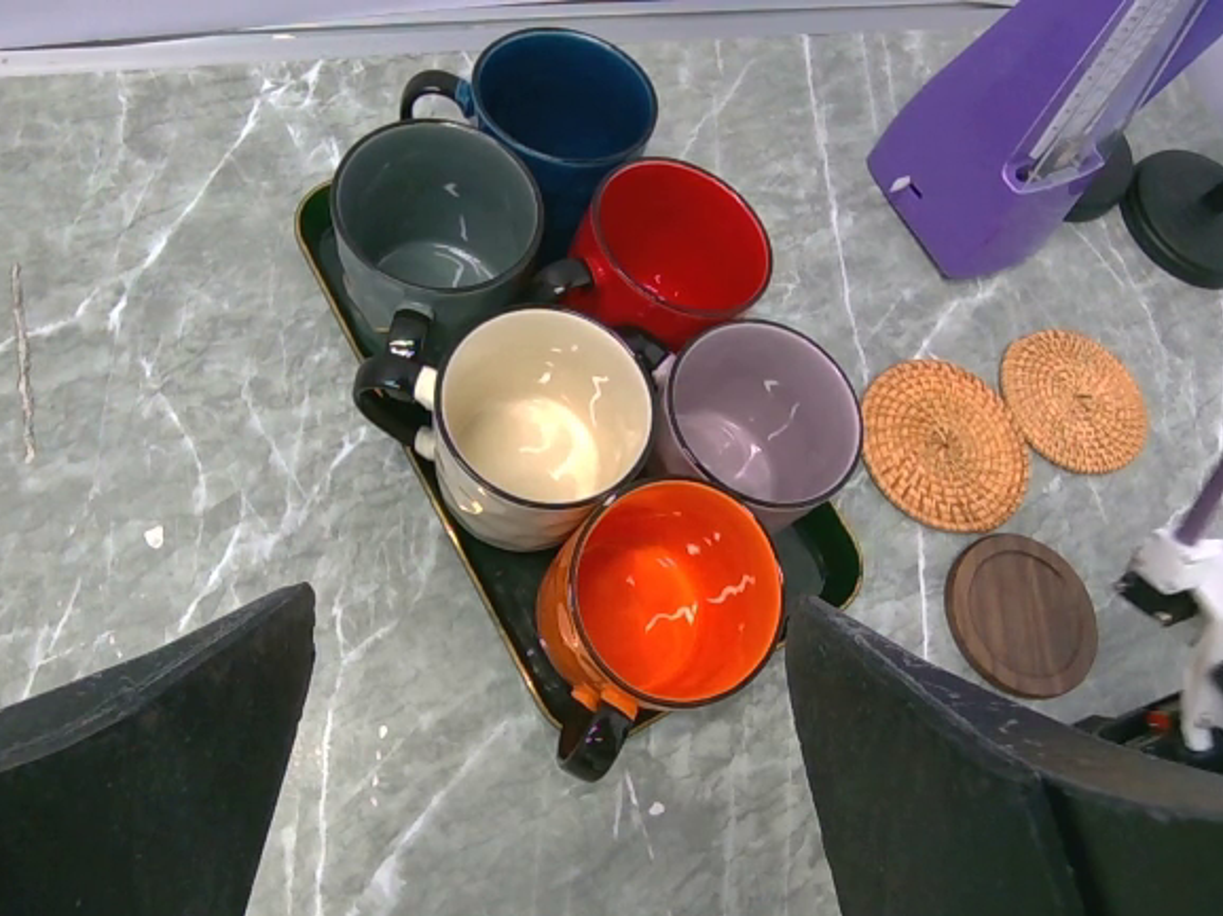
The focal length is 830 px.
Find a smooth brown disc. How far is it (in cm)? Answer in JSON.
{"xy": [1018, 608], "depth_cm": 44.4}
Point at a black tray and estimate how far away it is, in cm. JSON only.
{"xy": [817, 551], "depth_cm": 43.0}
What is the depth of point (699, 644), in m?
0.377
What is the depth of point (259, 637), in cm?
12.5
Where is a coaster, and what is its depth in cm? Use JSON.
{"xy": [944, 453], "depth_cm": 46.9}
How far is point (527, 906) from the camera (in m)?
0.352
